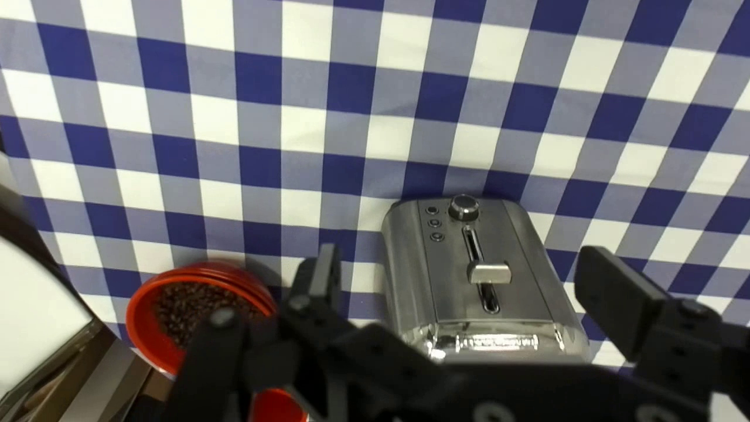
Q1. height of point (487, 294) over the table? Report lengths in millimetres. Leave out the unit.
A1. 149

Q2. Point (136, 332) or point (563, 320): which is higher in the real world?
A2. point (563, 320)

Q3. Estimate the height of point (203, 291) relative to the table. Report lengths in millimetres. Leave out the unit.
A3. 42

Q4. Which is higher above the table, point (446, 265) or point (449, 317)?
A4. point (449, 317)

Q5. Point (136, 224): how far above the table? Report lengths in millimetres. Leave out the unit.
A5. 0

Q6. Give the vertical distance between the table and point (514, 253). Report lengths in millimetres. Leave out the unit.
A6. 102

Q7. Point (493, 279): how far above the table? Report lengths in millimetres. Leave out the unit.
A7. 142

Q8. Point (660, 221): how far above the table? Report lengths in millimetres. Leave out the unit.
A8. 0

